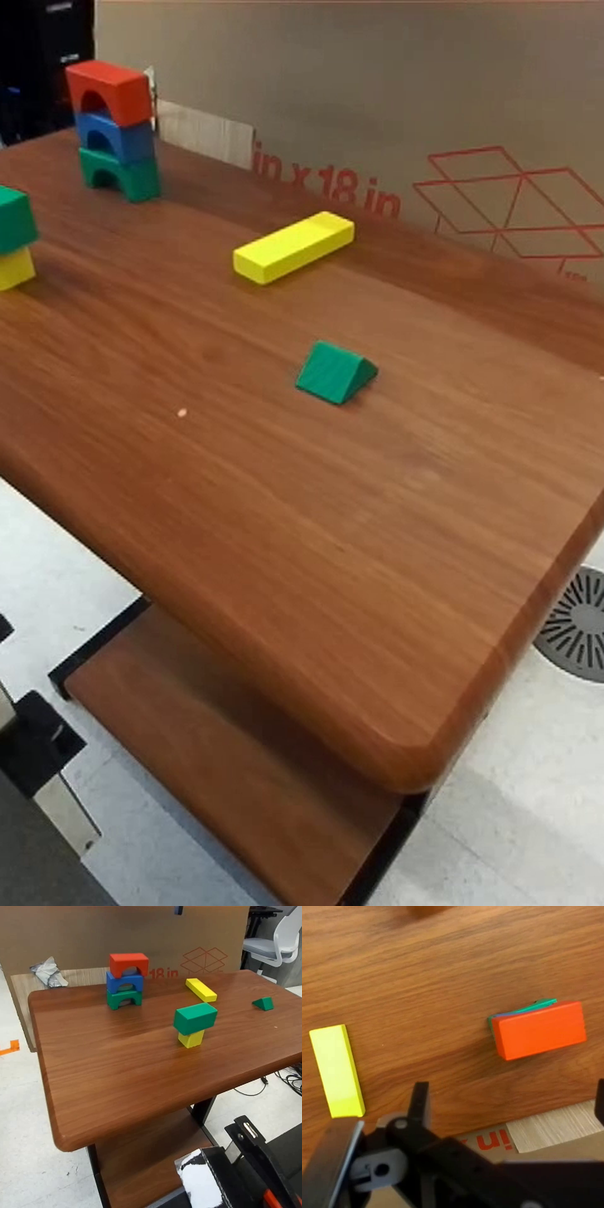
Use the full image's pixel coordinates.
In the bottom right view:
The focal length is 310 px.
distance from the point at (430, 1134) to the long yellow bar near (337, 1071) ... 0.21 metres
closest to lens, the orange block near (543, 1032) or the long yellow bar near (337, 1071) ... the orange block
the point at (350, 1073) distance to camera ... 0.29 metres
